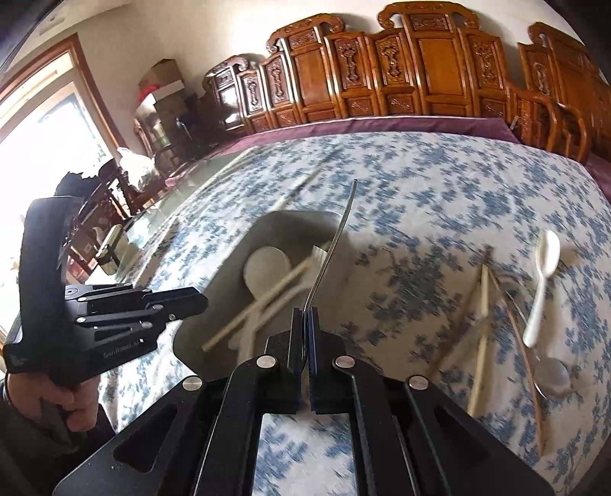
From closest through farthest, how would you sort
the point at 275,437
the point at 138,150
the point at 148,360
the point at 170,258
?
the point at 275,437, the point at 148,360, the point at 170,258, the point at 138,150

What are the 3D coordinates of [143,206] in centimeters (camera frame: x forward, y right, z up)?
(138.6, -116.6, 37.0)

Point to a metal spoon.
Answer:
(552, 376)

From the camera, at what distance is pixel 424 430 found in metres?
0.04

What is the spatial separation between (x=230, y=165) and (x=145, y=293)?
0.61 meters

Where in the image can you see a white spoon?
(540, 290)

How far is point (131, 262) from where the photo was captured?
18.73 inches

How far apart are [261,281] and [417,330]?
17.0 centimetres

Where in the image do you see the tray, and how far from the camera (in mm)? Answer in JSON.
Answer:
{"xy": [229, 301], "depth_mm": 260}

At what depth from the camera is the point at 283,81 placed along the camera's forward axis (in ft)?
3.70

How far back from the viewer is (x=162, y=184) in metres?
1.52

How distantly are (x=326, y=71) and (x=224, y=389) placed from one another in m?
1.40

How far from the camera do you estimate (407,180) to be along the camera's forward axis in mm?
346

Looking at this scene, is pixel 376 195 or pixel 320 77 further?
pixel 320 77

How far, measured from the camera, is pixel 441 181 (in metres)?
0.32

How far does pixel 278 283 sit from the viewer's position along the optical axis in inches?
10.08

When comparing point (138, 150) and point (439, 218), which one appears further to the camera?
point (138, 150)

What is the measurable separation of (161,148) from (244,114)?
2.220 feet

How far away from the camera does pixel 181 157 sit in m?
1.52

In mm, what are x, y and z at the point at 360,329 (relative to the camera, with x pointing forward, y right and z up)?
(209, 53, -67)
